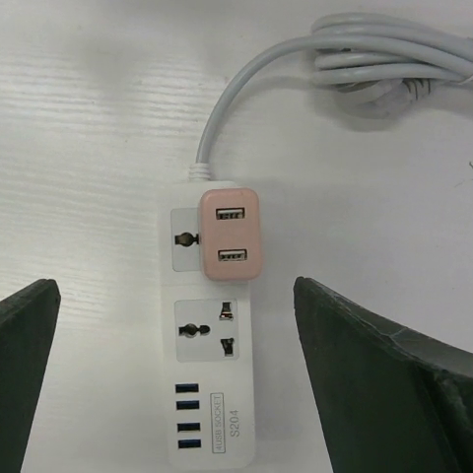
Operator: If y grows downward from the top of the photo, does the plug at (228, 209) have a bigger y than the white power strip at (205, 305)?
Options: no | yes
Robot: no
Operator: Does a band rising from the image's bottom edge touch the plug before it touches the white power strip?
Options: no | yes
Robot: no
